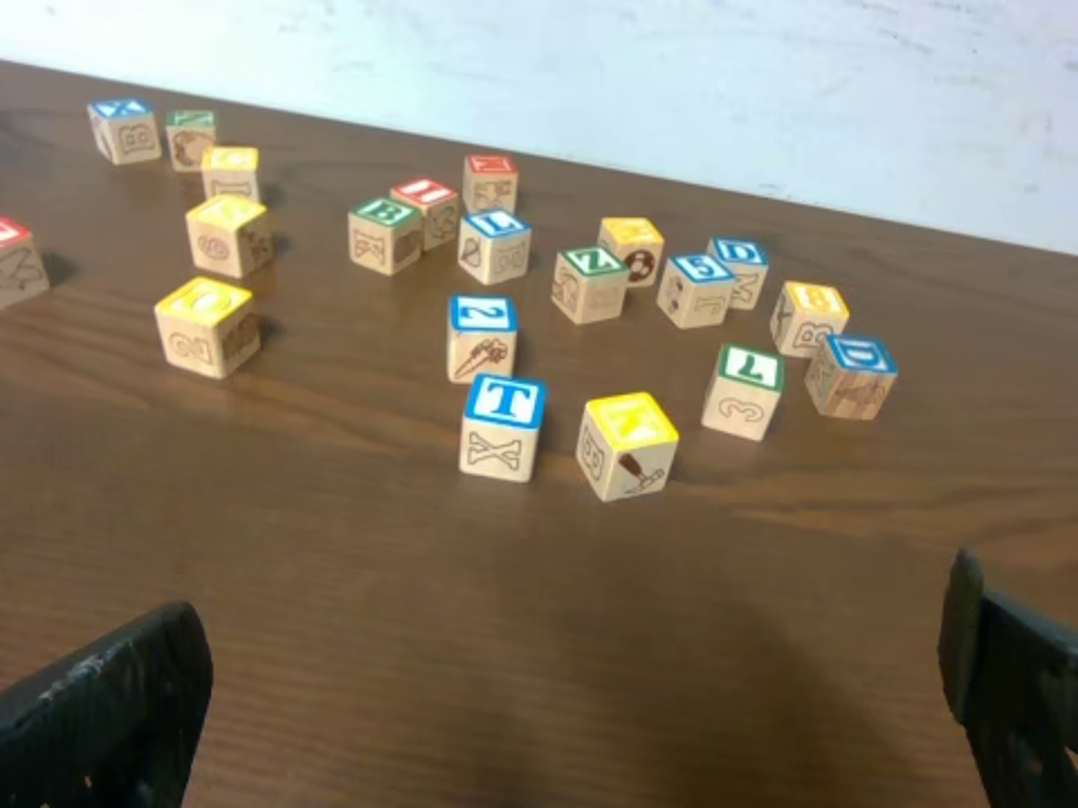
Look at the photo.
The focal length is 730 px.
Edge to edge, the blue-lettered wooden cube near [501, 405] spans 1.2 inches.
The true width of the yellow cube near [627, 429] is 1.7 inches.
distance from the blue-lettered wooden cube near [501, 405] to the yellow cube near [627, 429] is roughly 2.0 inches
The distance between the lens and the yellow cube near [627, 429] is 11.3 inches.
The distance from the camera to the blue-lettered wooden cube near [501, 405] is 11.3 inches.
